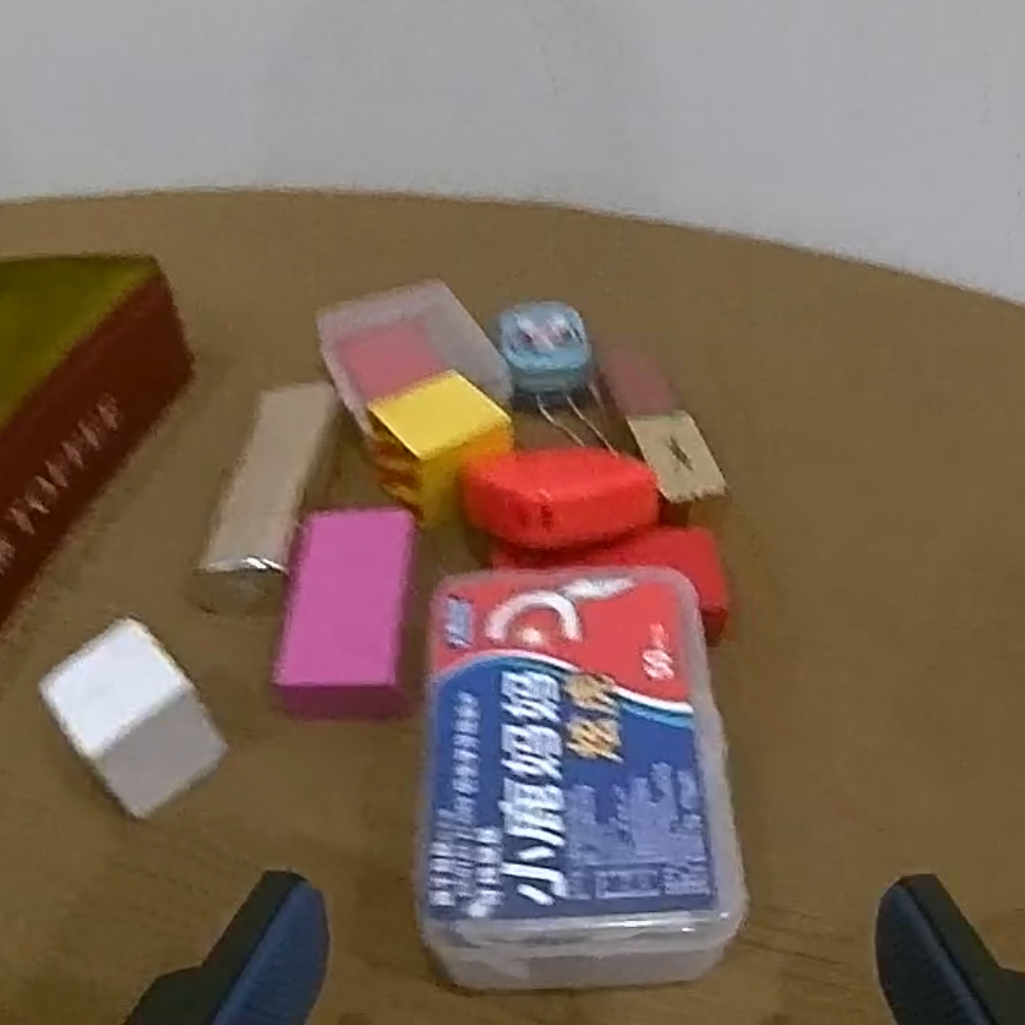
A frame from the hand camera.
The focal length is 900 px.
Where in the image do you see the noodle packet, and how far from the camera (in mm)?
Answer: I can't spot any noodle packet.
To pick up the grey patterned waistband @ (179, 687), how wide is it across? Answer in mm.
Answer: I can't see the grey patterned waistband here.
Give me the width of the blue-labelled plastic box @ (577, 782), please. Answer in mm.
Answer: About 63 mm, judging by the image.
